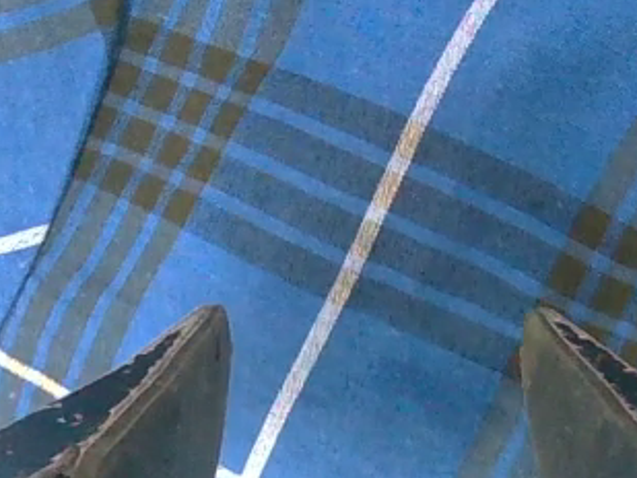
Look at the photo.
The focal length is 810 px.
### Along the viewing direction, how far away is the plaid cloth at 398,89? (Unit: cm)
15.5 centimeters

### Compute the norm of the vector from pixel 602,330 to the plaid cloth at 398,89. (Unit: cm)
6.0 centimeters

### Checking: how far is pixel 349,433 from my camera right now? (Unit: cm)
16.3 centimeters

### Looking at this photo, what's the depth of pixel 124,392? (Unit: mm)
105 millimeters

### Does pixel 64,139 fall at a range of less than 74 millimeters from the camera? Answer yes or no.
no

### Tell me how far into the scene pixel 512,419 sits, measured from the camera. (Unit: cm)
15.6 centimeters

